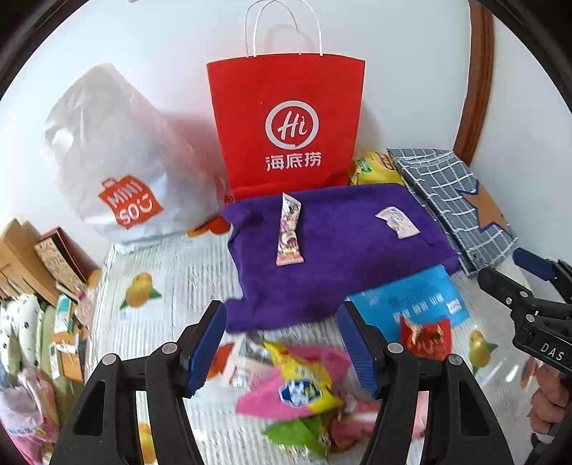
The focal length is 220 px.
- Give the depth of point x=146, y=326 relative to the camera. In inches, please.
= 10.2
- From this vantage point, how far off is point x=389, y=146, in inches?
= 18.6
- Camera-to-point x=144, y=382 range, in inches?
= 2.4
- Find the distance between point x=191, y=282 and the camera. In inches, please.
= 12.1
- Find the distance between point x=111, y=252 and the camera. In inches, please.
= 13.8
